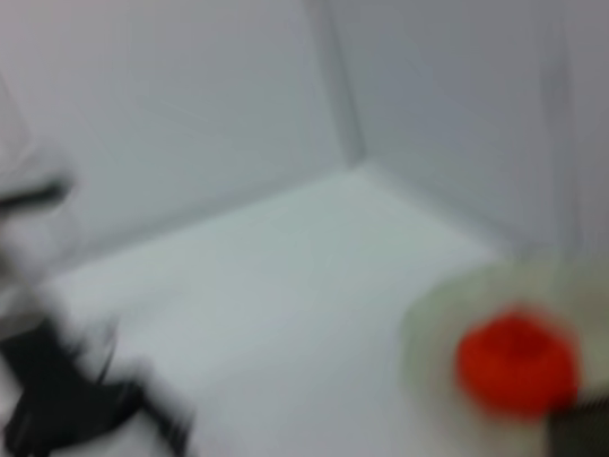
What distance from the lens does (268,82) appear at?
2.863ft

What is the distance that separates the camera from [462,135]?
2.094 ft

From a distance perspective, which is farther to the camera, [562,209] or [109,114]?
[109,114]

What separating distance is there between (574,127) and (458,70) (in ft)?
0.43

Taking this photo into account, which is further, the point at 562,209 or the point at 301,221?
the point at 301,221

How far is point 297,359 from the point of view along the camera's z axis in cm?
61.9

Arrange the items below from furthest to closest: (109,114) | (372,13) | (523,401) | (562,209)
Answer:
(109,114) → (372,13) → (562,209) → (523,401)

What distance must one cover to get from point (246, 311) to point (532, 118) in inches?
13.27

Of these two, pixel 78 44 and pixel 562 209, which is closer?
pixel 562 209

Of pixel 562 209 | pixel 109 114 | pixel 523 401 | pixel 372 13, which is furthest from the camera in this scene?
pixel 109 114

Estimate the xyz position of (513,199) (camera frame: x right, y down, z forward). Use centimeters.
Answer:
(18.5, -2.6, 61.2)

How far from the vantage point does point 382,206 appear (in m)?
0.86

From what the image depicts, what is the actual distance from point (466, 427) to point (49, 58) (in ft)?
1.92

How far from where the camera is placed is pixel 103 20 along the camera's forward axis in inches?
30.44

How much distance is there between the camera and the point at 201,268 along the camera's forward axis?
81.0 cm

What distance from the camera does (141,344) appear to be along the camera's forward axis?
0.69m

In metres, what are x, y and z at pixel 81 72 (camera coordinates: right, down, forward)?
(-0.255, -0.179, 0.786)

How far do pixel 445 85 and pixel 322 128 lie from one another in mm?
315

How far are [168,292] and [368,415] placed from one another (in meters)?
0.32

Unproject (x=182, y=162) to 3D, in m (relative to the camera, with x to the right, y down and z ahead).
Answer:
(-0.156, -0.085, 0.871)

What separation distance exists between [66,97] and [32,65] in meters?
0.05

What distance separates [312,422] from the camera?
543mm

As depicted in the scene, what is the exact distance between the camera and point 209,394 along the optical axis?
0.60m
